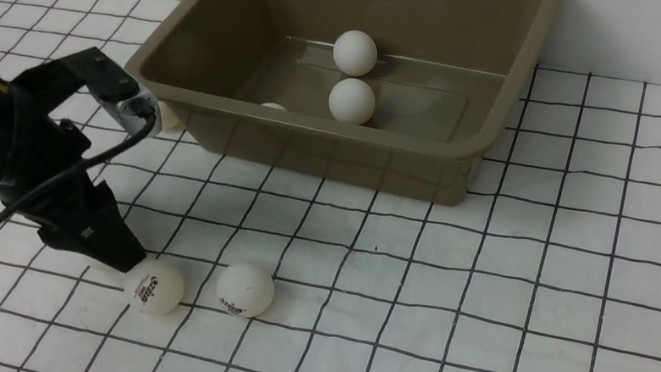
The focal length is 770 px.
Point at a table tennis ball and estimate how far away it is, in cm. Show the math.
Location: (246, 286)
Edge pixels: (218, 281), (272, 299)
Apparent span = sqrt((272 - 218)**2 + (299 - 281)**2) = 57 px
Physical span ~ 3.9 cm
Depth = focal length * physical span / apparent span = 770 * 3.9 / 57 = 52.7 cm
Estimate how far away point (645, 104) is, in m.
0.661
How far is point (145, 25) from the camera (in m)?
0.799
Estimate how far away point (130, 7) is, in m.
0.825
